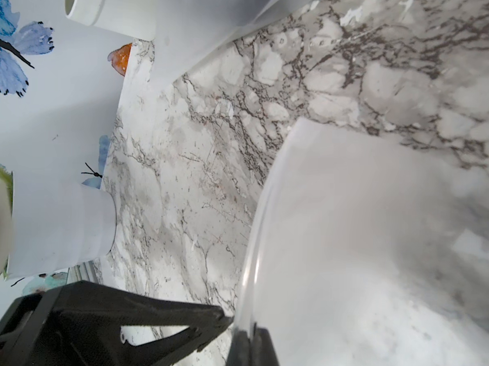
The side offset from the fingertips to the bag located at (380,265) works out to sixty-four millimetres right.
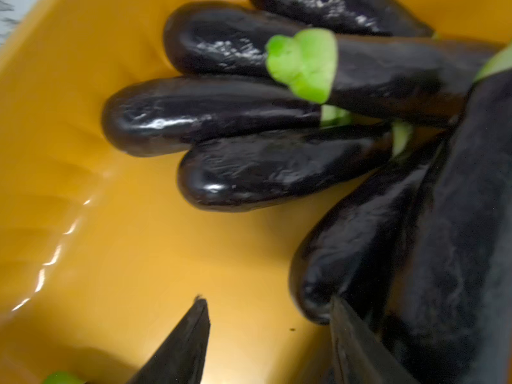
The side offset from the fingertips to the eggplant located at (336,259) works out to thirty-five millimetres right.
